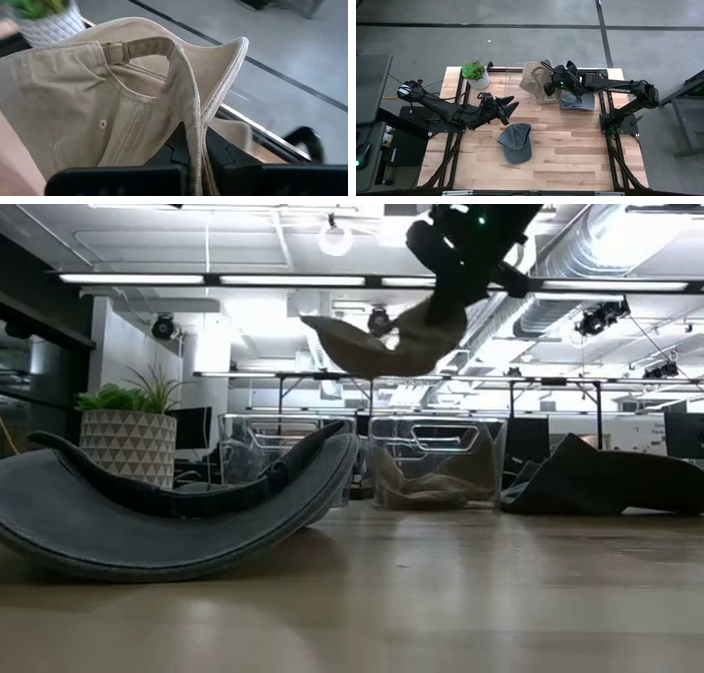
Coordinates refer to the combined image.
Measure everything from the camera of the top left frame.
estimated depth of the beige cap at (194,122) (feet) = 0.3
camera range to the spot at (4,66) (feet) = 0.5
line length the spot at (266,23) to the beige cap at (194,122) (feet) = 8.8
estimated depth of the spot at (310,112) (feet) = 4.9
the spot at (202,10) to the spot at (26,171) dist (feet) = 8.4
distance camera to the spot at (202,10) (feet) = 7.9
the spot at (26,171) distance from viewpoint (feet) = 1.0
